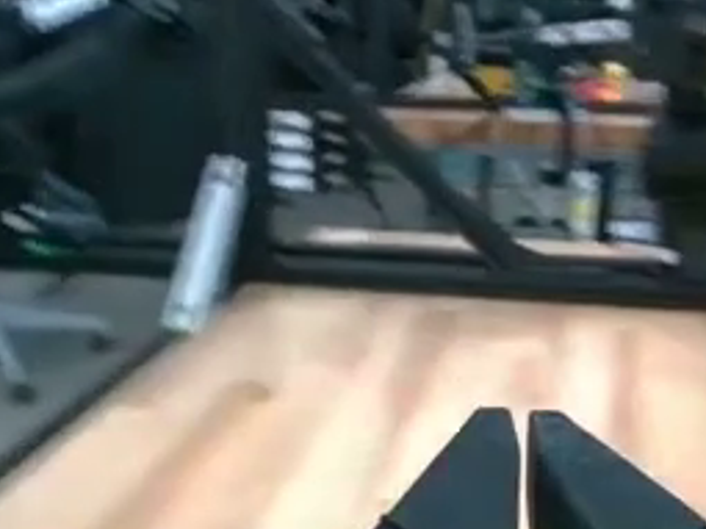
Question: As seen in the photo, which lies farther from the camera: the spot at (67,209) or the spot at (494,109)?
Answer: the spot at (494,109)

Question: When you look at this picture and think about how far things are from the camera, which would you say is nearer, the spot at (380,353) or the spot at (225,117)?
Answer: the spot at (380,353)

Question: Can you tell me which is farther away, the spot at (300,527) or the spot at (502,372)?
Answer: the spot at (502,372)

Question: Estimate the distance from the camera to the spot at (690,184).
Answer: 66.5 cm

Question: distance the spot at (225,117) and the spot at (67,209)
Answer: 21.8 cm

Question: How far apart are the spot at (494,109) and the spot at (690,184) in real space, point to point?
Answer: 105.6 cm

